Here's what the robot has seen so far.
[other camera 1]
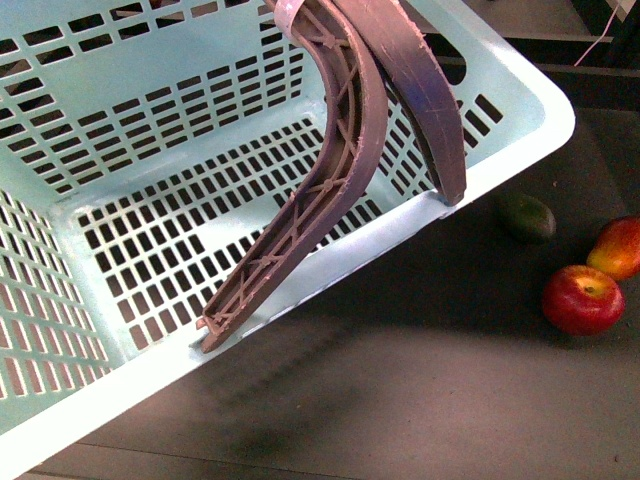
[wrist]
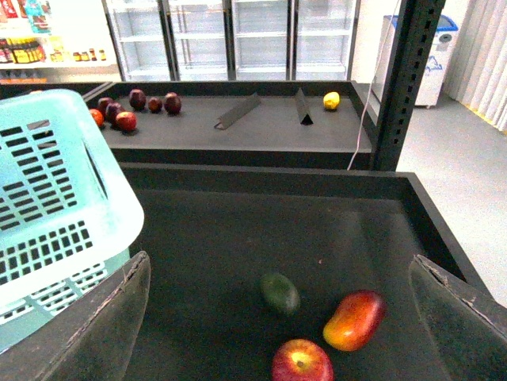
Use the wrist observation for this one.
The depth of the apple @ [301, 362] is 0.41 metres.
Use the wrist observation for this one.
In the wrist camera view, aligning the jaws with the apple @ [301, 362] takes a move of 0.05 metres to the right and 0.32 metres down.
